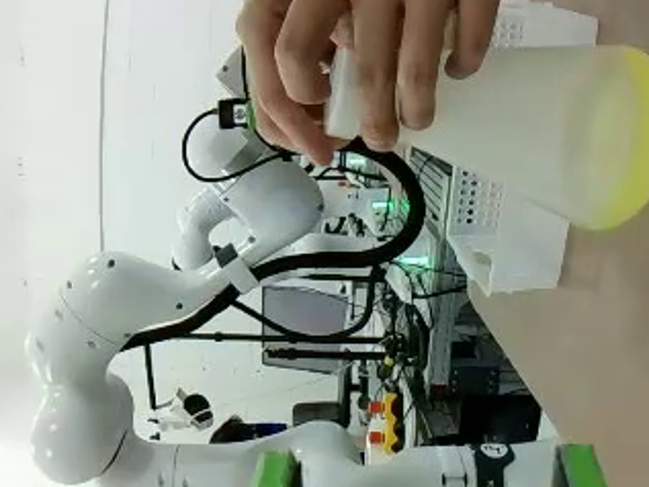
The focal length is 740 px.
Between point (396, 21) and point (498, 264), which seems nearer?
point (396, 21)

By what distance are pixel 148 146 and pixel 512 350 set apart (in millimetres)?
3738

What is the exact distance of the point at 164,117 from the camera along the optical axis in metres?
4.247

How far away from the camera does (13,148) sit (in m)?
4.159

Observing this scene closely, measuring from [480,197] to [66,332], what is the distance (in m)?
0.512

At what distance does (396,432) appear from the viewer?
2.089 m

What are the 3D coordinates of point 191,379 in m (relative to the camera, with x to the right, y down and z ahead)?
(-0.778, 0.777, 4.190)

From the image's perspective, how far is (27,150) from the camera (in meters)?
4.179

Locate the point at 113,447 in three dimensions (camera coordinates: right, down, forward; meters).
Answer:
(-0.259, 0.242, 0.851)

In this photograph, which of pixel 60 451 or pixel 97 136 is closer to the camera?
pixel 60 451

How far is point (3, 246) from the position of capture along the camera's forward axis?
14.157 feet

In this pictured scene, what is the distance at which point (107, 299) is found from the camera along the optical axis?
843 mm

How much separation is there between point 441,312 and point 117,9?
2.968m

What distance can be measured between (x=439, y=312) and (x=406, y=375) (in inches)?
11.37

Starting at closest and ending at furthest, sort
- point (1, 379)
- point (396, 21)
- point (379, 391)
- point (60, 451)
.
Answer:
point (396, 21), point (60, 451), point (379, 391), point (1, 379)

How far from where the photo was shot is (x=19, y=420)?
175.18 inches

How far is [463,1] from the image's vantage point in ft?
0.995

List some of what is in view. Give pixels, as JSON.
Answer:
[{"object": "flask", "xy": [527, 117]}]
